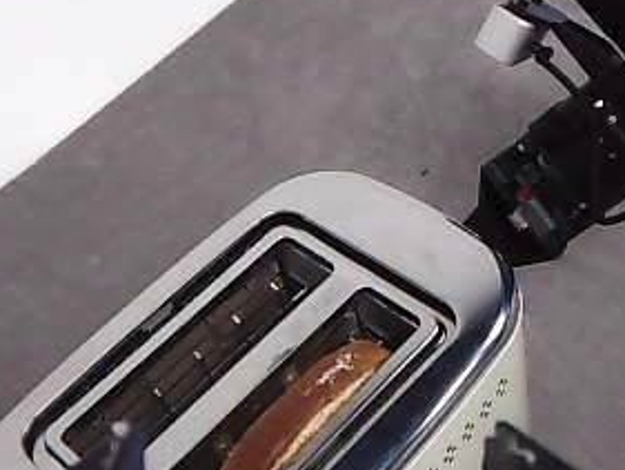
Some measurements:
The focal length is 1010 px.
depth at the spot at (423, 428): 0.407 m.
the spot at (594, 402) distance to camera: 0.598 m.
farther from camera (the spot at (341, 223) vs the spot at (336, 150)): The spot at (336, 150).
